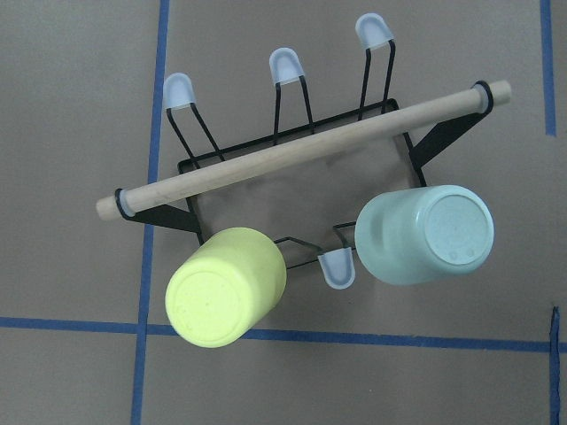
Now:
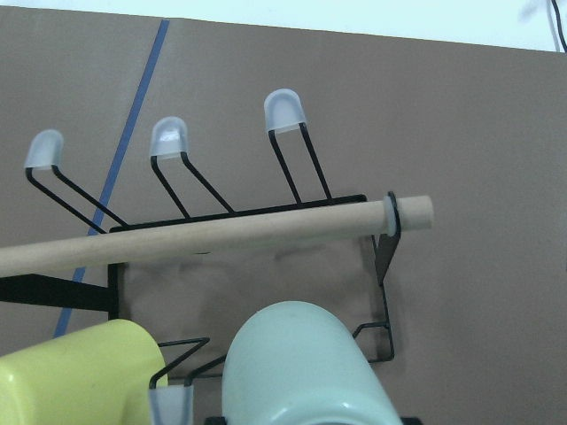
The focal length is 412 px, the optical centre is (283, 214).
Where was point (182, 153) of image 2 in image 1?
[301, 77]
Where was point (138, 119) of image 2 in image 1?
[170, 60]
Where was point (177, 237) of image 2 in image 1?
[335, 138]
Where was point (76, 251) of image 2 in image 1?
[257, 161]
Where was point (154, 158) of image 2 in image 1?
[278, 84]
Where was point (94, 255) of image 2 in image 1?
[272, 162]
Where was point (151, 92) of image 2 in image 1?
[174, 32]
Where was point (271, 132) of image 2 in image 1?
[368, 50]
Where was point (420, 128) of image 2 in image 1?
[426, 36]
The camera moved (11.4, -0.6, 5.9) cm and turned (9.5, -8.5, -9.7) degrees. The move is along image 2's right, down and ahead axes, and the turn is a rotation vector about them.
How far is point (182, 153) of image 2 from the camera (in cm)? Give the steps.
Same point in image 1: (301, 77)
Lens distortion: small
With the camera's turn undone = (301, 77) rotated by (-9.5, 8.5, 9.7) degrees = (378, 157)
Parallax in x = 378 - 182 = 196 px
Pixels from centre = 378 - 283 = 95 px
Depth = (focal length × move right - pixels from centre × move ahead) / parallax = (412 × 11.4 - 95 × 5.9) / 196 = (4696.8 - 560.5) / 196 = 4136.3 / 196 = 21.1 cm
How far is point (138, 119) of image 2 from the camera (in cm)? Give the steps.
Same point in image 1: (170, 60)
Lens distortion: small
With the camera's turn undone = (170, 60) rotated by (-9.5, 8.5, 9.7) degrees = (257, 126)
Parallax in x = 257 - 138 = 119 px
Pixels from centre = 257 - 283 = -26 px
Depth = (focal length × move right - pixels from centre × move ahead) / parallax = (412 × 11.4 - (-26) × 5.9) / 119 = (4696.8 - (-153.4)) / 119 = 4850.2 / 119 = 40.8 cm
